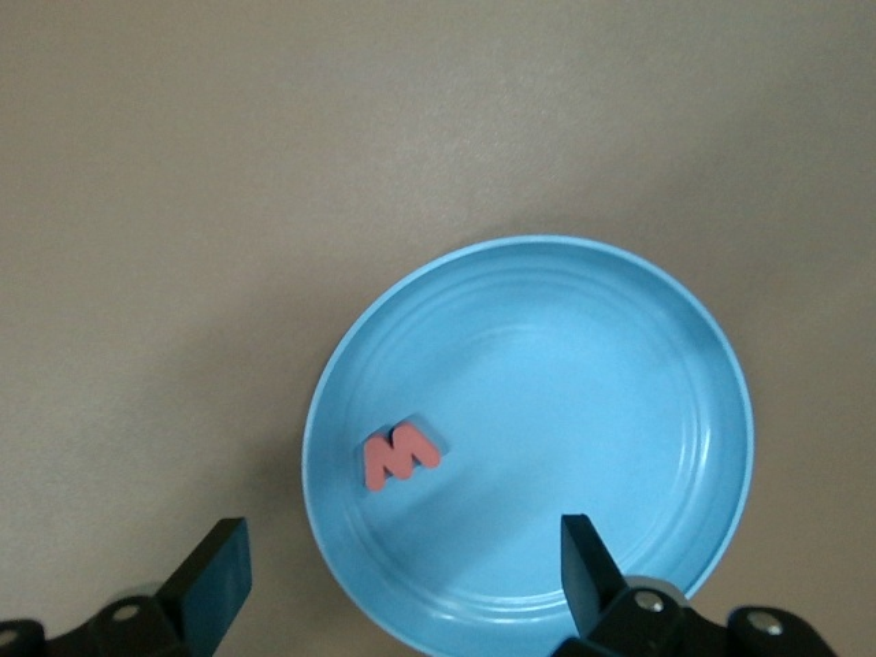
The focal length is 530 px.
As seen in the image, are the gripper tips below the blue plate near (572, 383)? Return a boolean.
True.
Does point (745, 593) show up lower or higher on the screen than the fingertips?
Point (745, 593) is lower in the image.
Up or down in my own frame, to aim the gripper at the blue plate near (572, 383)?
Go up.
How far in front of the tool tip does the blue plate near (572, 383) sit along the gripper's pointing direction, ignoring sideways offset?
That'd be 8.5 cm.
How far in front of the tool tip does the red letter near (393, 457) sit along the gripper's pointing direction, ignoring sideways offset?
That'd be 7.5 cm.
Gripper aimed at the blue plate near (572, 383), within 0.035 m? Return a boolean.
false
